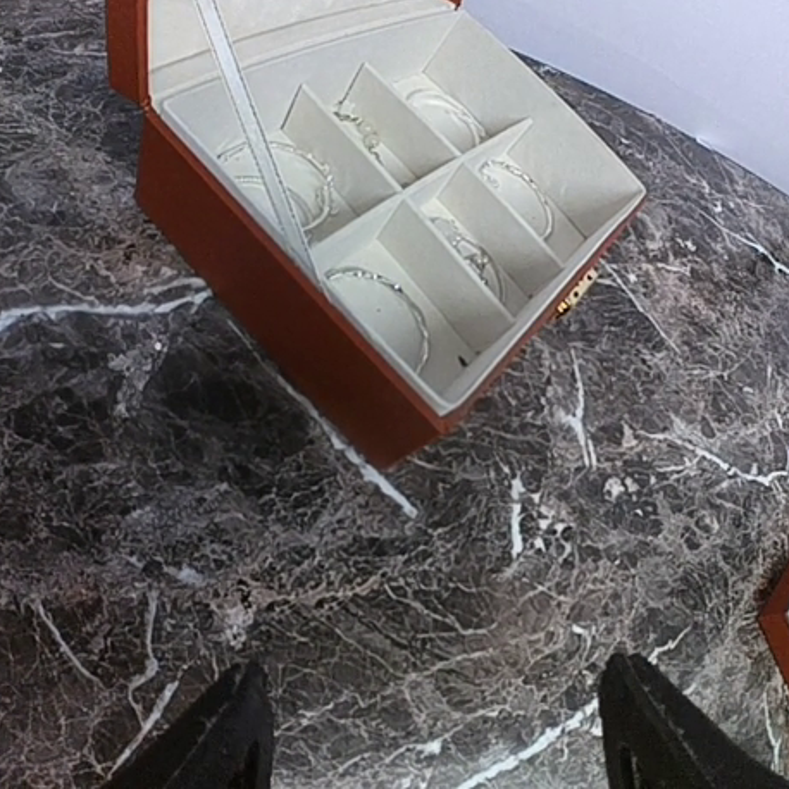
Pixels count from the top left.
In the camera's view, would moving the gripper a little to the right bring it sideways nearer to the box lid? no
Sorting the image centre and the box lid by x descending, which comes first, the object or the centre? the centre
